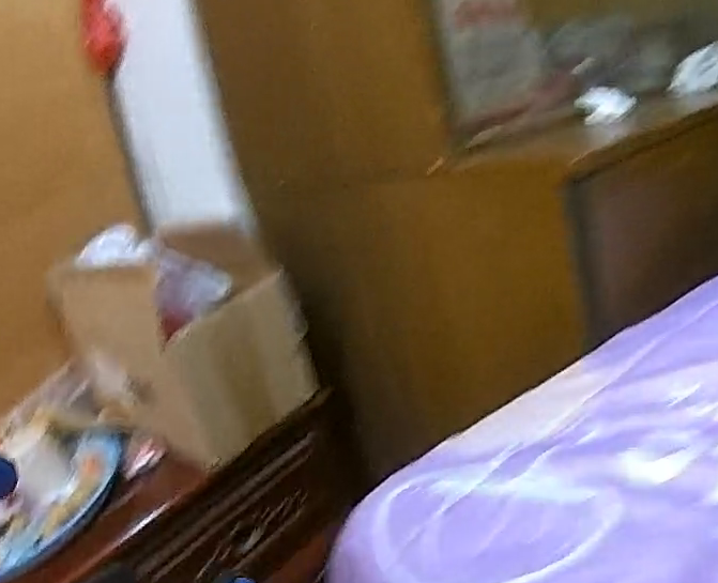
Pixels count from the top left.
Prompt: Depth of the surface at (390, 153) from the viewer? Give it in meters.
Response: 0.705 m.

Prompt: how far between the surface at (55, 448) and the surface at (134, 178)
Give it in meters.
Response: 0.513 m.

Prompt: Please determine whether the surface at (686, 310) is closer to the camera than the surface at (134, 178). True or false?
Response: True.

Prompt: The surface at (55, 448) is how far from the camera? Give it in meters.
Response: 0.851 m.

Prompt: depth of the surface at (286, 194)
Give it in meters.
Response: 0.874 m.

Prompt: From the camera, how far is the surface at (216, 514)? Give it in meters.
Response: 0.784 m.

Prompt: distance camera the surface at (223, 388)
Give it in meters.
Response: 0.774 m.

